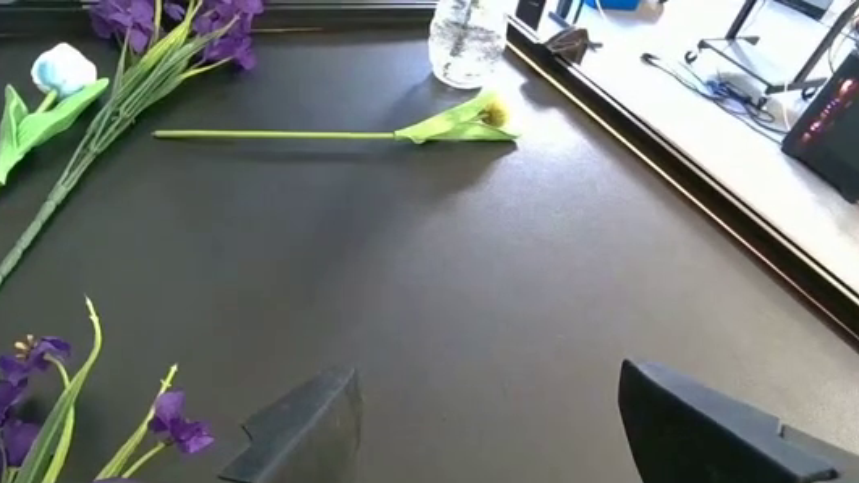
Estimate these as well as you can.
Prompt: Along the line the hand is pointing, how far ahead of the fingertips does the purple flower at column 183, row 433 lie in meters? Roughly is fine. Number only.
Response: 0.08

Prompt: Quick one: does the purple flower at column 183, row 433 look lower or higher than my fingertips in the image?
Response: lower

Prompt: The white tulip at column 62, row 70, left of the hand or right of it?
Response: left

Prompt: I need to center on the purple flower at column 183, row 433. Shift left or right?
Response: left

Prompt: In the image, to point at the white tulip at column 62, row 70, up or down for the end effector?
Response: up

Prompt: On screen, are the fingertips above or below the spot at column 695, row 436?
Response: above

